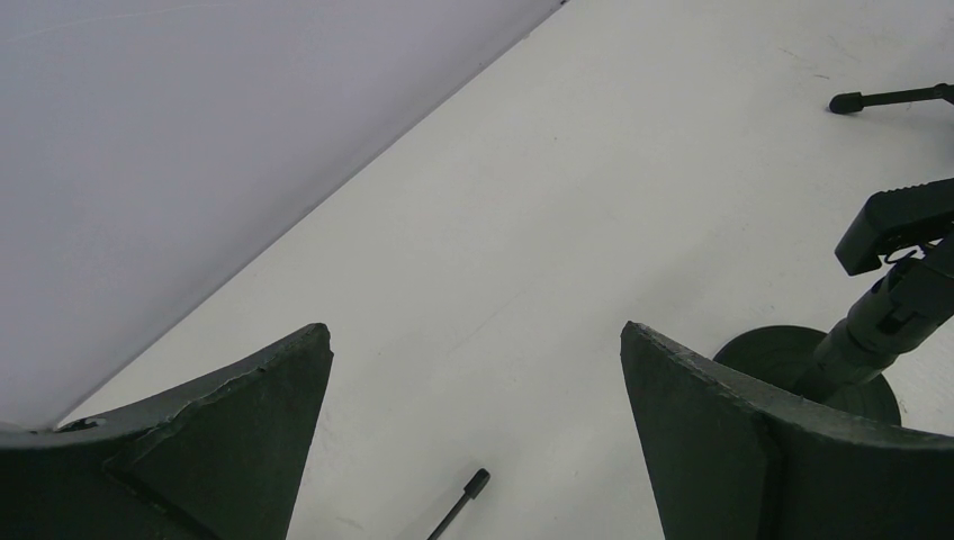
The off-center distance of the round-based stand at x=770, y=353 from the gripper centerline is 196 mm to the right.
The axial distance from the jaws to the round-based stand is 88 mm.
